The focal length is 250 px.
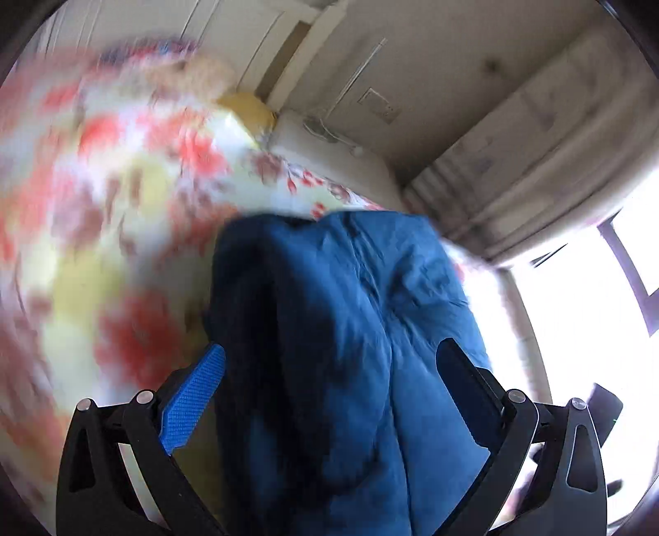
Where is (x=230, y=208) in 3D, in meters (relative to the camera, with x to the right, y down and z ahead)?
(-0.109, -0.070, 0.255)

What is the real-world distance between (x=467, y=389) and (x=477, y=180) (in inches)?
38.57

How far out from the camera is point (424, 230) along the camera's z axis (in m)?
0.274

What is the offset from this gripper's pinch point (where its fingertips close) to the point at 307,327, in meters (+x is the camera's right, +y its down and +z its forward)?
(-0.011, -0.009, -0.014)

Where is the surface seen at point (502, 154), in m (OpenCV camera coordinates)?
(0.645, -0.444, 0.722)

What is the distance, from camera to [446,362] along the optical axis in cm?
9.6

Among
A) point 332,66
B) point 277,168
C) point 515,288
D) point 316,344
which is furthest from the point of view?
point 332,66

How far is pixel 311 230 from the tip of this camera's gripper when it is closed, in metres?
0.084

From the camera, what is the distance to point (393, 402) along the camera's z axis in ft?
0.390

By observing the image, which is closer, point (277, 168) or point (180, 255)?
point (180, 255)

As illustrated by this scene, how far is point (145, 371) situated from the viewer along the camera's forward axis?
0.131m

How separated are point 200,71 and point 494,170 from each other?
1079mm

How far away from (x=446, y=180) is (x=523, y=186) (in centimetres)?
30.9

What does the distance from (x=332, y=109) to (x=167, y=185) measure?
0.899 metres

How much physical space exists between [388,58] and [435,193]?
0.581 meters

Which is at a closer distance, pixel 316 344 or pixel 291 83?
pixel 316 344

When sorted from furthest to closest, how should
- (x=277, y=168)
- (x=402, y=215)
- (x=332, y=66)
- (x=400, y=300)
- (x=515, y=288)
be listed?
(x=332, y=66) > (x=515, y=288) > (x=277, y=168) > (x=402, y=215) > (x=400, y=300)

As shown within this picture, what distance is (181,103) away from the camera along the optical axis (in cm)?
22.7

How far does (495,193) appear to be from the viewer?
0.746 meters

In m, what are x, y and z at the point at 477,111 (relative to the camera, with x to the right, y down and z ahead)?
(0.677, -0.747, 0.863)

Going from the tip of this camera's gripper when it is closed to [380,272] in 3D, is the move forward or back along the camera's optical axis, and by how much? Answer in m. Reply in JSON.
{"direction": "forward", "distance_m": 0.062}

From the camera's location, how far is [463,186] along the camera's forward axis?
84.4cm

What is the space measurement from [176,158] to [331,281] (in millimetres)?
216

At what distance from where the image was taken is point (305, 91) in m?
0.810

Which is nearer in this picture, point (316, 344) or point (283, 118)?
point (316, 344)

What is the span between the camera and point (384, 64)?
2.392 ft

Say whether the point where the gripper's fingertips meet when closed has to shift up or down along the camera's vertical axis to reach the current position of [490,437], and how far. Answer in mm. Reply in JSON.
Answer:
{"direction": "down", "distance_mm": 19}
